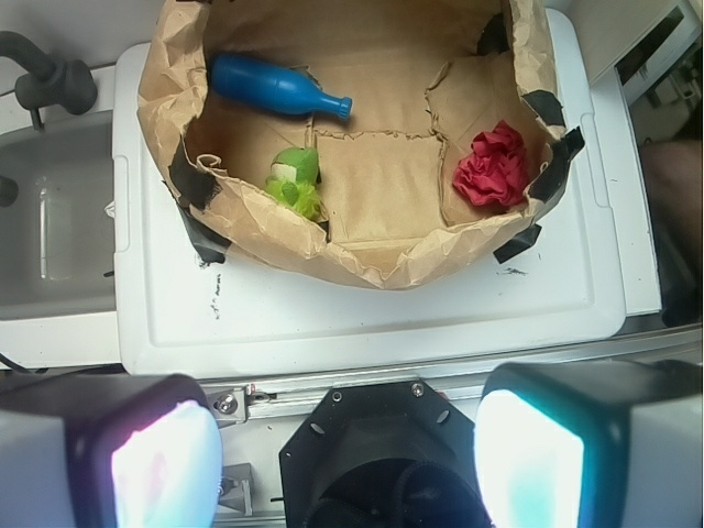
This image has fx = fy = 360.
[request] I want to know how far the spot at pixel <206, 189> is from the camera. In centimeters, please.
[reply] 17.4
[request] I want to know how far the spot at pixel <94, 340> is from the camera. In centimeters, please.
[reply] 30.5
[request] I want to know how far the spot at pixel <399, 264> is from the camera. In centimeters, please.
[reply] 16.2
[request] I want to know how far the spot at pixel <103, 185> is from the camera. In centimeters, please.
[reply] 33.0
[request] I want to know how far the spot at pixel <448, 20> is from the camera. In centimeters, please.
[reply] 28.1
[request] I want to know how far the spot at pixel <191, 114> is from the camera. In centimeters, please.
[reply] 18.7
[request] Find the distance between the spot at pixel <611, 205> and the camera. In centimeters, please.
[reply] 29.0
